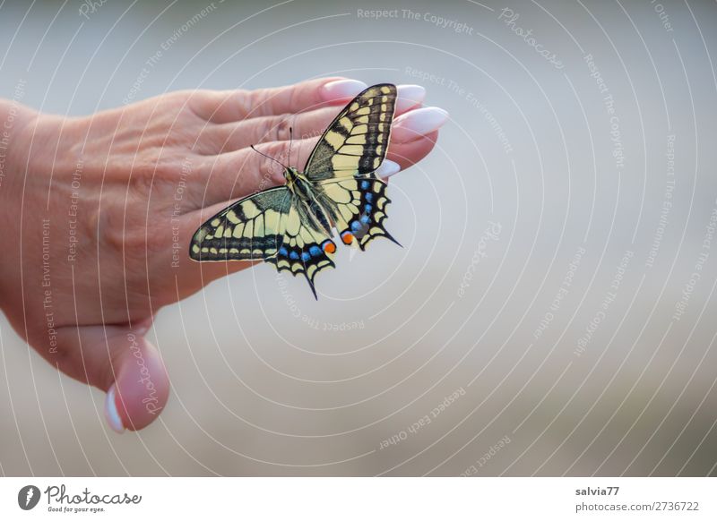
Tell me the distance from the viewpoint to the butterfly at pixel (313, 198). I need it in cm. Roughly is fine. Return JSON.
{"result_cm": 32}
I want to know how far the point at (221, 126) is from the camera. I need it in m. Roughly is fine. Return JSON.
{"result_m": 0.35}
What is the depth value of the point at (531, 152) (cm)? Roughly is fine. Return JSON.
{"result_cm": 36}
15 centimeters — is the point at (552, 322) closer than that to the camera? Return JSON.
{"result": false}
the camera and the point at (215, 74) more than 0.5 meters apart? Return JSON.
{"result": false}
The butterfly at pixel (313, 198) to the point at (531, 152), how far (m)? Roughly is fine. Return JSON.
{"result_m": 0.08}
